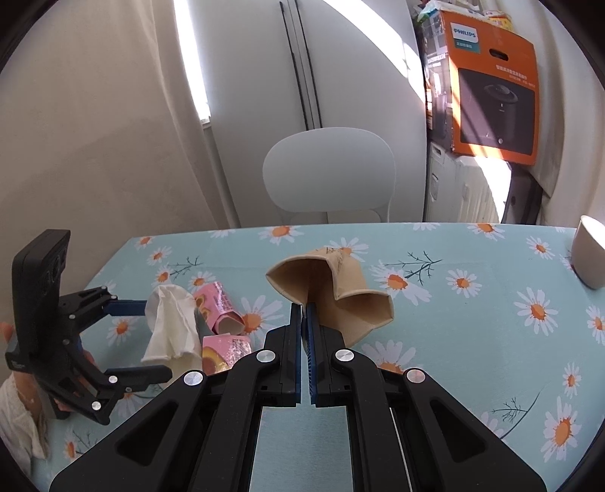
The distance from the camera to the tissue at pixel x=172, y=325 is 173mm.
The distance from the camera to the surface at x=365, y=376 is 67mm.
The distance from the camera to the crushed brown paper cup at pixel x=333, y=291 is 117mm.
The distance from the camera to the surface at x=235, y=103 is 875mm.
The distance from the camera to the surface at x=449, y=248 is 239mm.
The distance from the camera to the surface at x=331, y=143 is 621mm.
In camera coordinates, the surface at x=329, y=439 has a depth of 118mm.
The surface at x=127, y=189 is at a depth of 434mm.
